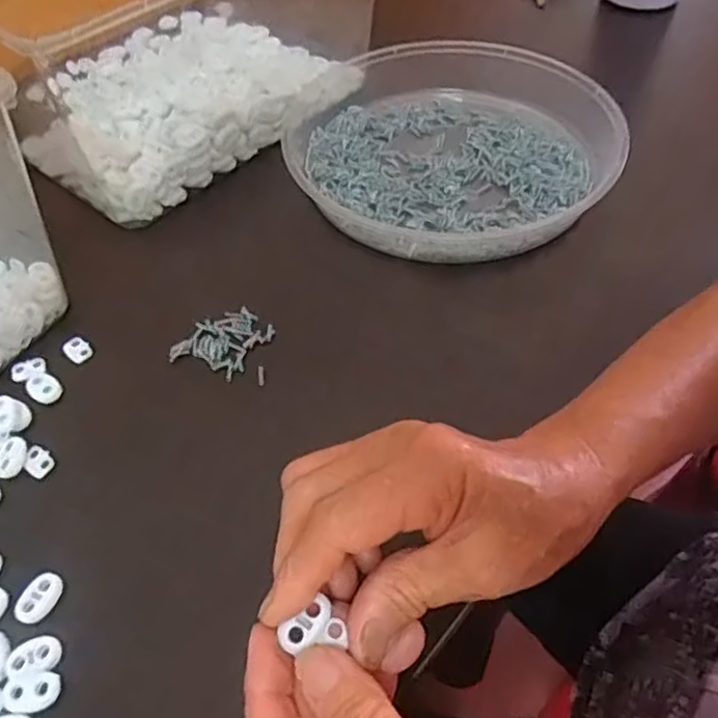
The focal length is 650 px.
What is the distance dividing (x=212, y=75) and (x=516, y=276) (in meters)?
0.292

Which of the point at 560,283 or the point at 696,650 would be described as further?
the point at 560,283

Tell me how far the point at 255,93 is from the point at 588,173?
25.1cm

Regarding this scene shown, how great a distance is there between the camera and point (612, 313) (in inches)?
16.15

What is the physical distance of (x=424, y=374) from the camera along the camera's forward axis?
1.263 ft

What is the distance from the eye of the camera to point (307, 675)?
0.220 meters

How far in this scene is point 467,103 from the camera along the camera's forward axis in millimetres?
534

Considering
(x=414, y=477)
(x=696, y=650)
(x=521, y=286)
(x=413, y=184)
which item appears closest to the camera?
(x=414, y=477)

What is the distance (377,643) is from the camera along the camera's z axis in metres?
0.225

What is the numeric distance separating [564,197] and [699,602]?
10.34 inches

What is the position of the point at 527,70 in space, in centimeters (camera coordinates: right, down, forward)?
(13.5, -23.1, 52.0)

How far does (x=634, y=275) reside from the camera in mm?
429

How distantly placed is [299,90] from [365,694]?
0.444m

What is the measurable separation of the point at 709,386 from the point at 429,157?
11.17 inches

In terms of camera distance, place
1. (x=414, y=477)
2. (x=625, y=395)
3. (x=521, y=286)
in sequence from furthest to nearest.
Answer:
(x=521, y=286), (x=625, y=395), (x=414, y=477)

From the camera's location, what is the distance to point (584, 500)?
237 mm

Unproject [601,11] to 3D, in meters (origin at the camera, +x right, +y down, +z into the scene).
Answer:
(0.250, -0.358, 0.669)

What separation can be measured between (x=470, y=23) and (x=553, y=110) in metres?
0.337

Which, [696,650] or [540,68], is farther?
[540,68]

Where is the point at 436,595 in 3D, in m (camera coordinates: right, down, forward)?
(0.027, 0.082, 0.227)

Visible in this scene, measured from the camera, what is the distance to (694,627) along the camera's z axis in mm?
344

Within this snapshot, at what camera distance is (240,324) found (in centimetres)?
39.7
